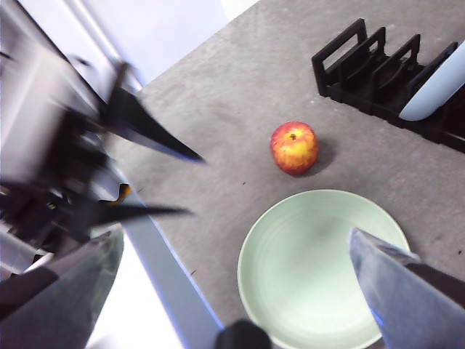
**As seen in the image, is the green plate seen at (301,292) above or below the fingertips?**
Below

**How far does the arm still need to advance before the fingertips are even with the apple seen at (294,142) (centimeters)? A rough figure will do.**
Roughly 33 cm

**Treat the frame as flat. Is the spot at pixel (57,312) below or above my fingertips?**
Below

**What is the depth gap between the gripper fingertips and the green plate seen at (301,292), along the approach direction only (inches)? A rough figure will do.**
Roughly 8 in

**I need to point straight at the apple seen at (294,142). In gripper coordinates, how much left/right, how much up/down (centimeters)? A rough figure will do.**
Right 8 cm / down 5 cm

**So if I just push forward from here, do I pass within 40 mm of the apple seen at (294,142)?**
No

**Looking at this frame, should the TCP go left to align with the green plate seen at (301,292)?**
No

